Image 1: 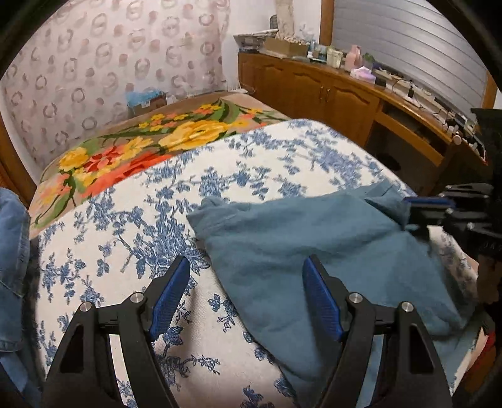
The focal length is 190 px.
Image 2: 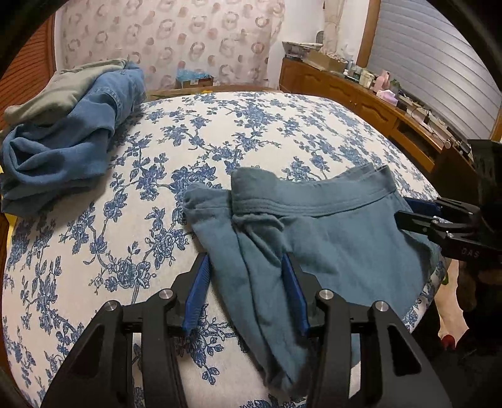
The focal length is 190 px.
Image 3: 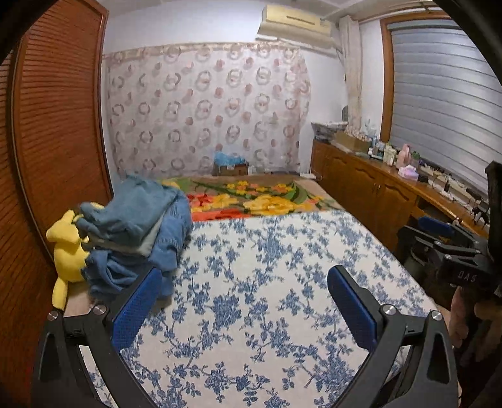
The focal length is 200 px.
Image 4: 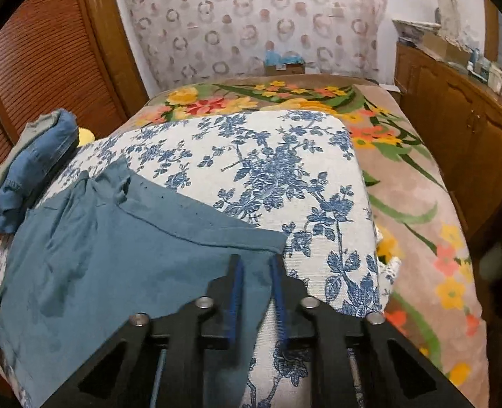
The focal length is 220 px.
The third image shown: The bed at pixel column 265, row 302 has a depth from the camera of 12 inches.
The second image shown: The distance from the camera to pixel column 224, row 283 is 4 inches.
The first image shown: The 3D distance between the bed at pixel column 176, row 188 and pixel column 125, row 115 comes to 69 inches.
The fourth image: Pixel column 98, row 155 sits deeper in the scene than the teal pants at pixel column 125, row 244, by 5 inches.
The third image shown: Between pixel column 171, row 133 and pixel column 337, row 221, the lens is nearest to pixel column 337, row 221.
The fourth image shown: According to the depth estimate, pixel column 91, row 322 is 4 inches from the camera.
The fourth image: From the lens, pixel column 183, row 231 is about 6 inches away.
